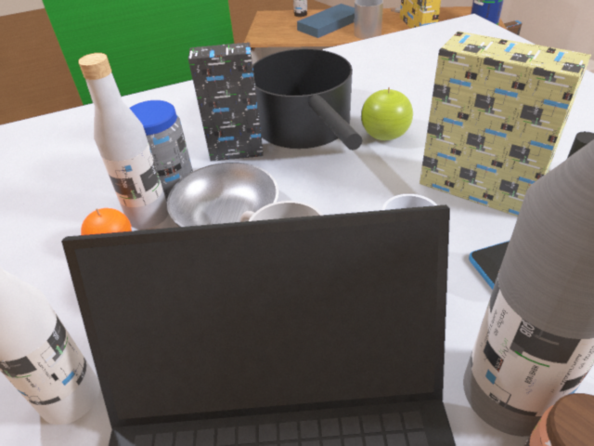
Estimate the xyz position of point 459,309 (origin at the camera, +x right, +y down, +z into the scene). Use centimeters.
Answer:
(18.3, 9.7, 54.7)

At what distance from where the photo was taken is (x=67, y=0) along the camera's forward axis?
58.10 inches

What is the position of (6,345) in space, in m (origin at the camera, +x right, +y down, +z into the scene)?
(-0.229, 0.096, 0.384)

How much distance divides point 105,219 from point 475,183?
19.05 inches

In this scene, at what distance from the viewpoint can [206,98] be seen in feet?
2.319

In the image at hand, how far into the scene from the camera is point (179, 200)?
0.680 meters

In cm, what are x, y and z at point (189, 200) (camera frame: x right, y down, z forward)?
(-15.2, -3.2, 69.2)

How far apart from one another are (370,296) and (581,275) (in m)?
0.165

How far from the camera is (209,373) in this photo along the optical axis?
43.9 centimetres

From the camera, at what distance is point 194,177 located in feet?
2.303

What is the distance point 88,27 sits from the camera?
154.4 centimetres

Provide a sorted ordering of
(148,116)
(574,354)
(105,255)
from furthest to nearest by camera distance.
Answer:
(148,116), (105,255), (574,354)

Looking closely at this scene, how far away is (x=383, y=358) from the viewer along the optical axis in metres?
0.440

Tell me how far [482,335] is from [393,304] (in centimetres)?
7.9

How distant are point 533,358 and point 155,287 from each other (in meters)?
0.302

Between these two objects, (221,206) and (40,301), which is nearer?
(40,301)

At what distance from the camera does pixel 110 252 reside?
39.4cm

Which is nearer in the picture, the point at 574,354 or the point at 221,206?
the point at 574,354

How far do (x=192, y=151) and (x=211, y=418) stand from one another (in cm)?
46.9

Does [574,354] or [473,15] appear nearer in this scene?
[574,354]

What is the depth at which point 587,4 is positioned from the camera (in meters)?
2.391

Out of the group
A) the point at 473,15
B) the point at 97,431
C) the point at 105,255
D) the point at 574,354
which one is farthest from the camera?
the point at 473,15

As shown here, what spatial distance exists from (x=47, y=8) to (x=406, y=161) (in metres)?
1.288
